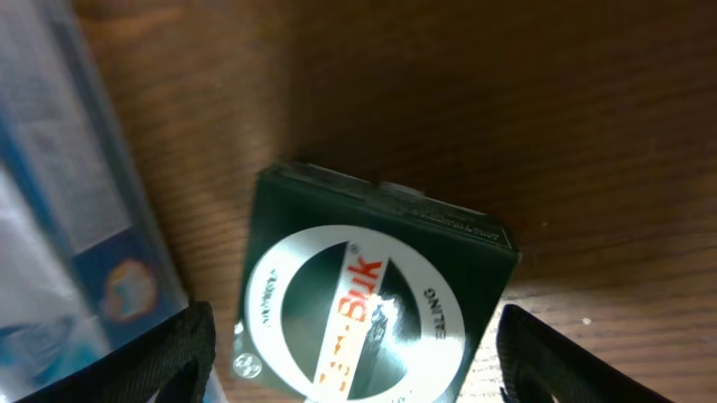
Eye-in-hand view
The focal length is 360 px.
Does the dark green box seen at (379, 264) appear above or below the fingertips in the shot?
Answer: above
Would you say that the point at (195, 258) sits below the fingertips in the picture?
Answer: no
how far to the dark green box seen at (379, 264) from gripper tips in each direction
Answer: right 0.6 cm, up 2.4 cm and back 0.4 cm
